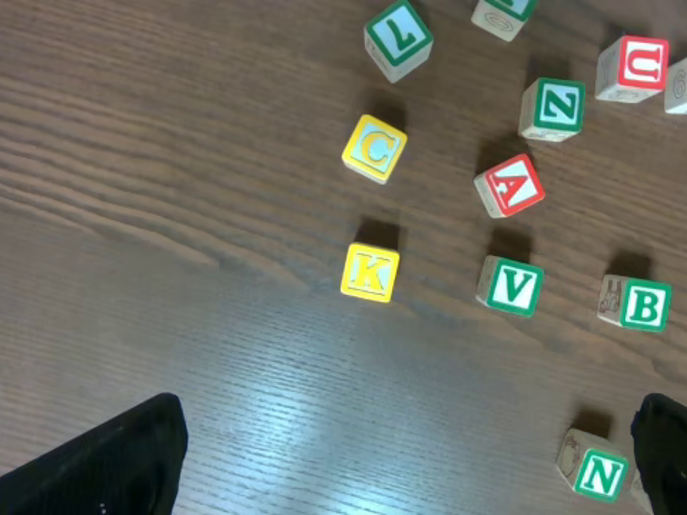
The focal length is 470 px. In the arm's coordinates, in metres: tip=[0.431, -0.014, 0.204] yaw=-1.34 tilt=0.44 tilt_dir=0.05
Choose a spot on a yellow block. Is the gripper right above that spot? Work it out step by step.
Yellow block: at (371, 262)
Where the gripper would land: (376, 300)
Gap right in the image ≈ -0.003 m
Gap up in the image ≈ 0.025 m
Image right, in the arm's axes = (cos(yaw), sin(yaw)) = (cos(-1.34), sin(-1.34)) = (0.229, -0.973)
Image up, in the arm's axes = (-sin(yaw), cos(yaw)) = (0.973, 0.229)
Move = gap right * image right + gap up * image up = -0.003 * (0.229, -0.973) + 0.025 * (0.973, 0.229) = (0.024, 0.009) m
New position = tip + move = (0.431, -0.014) + (0.024, 0.009) = (0.455, -0.005) m
Distance to move = sqrt(0.024^2 + 0.009^2) = 0.026 m
Lined up (within 0.02 m)? 0.026 >= 0.02, so no
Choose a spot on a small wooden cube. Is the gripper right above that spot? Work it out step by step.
Small wooden cube: at (553, 97)
Where the gripper would land: (376, 300)
Gap right in the image ≈ 0.102 m
Gap up in the image ≈ 0.125 m
Image right, in the arm's axes = (cos(yaw), sin(yaw)) = (cos(-1.34), sin(-1.34)) = (0.229, -0.973)
Image up, in the arm's axes = (-sin(yaw), cos(yaw)) = (0.973, 0.229)
Move = gap right * image right + gap up * image up = 0.102 * (0.229, -0.973) + 0.125 * (0.973, 0.229) = (0.145, -0.071) m
New position = tip + move = (0.431, -0.014) + (0.145, -0.071) = (0.576, -0.085) m
Distance to move = sqrt(0.145^2 + (-0.071)^2) = 0.161 m
Lined up (within 0.02 m)? 0.161 >= 0.02, so no
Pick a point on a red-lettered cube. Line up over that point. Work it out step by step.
Red-lettered cube: at (508, 185)
Where the gripper would land: (376, 300)
Gap right in the image ≈ 0.077 m
Gap up in the image ≈ 0.072 m
Image right, in the arm's axes = (cos(yaw), sin(yaw)) = (cos(-1.34), sin(-1.34)) = (0.229, -0.973)
Image up, in the arm's axes = (-sin(yaw), cos(yaw)) = (0.973, 0.229)
Move = gap right * image right + gap up * image up = 0.077 * (0.229, -0.973) + 0.072 * (0.973, 0.229) = (0.088, -0.058) m
New position = tip + move = (0.431, -0.014) + (0.088, -0.058) = (0.519, -0.072) m
Distance to move = sqrt(0.088^2 + (-0.058)^2) = 0.105 m
Lined up to begin with (within 0.02 m)? 0.105 >= 0.02, so no
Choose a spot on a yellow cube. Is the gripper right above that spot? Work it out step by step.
Yellow cube: at (378, 142)
Where the gripper would land: (376, 300)
Gap right in the image ≈ 0.000 m
Gap up in the image ≈ 0.096 m
Image right, in the arm's axes = (cos(yaw), sin(yaw)) = (cos(-1.34), sin(-1.34)) = (0.229, -0.973)
Image up, in the arm's axes = (-sin(yaw), cos(yaw)) = (0.973, 0.229)
Move = gap right * image right + gap up * image up = 0.000 * (0.229, -0.973) + 0.096 * (0.973, 0.229) = (0.093, 0.022) m
New position = tip + move = (0.431, -0.014) + (0.093, 0.022) = (0.524, 0.008) m
Distance to move = sqrt(0.093^2 + 0.022^2) = 0.096 m
Lined up (within 0.02 m)? 0.096 >= 0.02, so no
